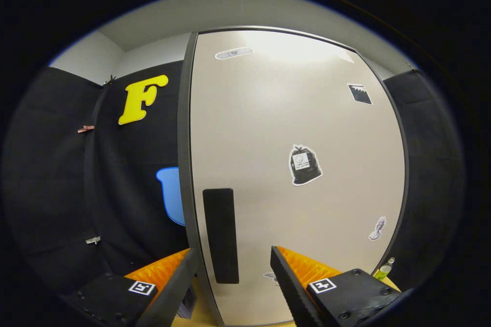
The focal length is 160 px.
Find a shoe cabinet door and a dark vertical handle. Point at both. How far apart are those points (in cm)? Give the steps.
Shoe cabinet door: pixel (289, 146), depth: about 16.7 cm
Dark vertical handle: pixel (220, 234), depth: about 17.5 cm
Difference across the image: about 13.8 cm
Depth difference = 17.5 - 16.7 = 0.8 cm
Total distance = sqrt(difference across the image^2 + depth difference^2) = sqrt(13.8^2 + 0.8^2) = 13.8 cm
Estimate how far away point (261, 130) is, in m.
0.167
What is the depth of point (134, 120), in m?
0.601
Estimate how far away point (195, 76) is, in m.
0.162
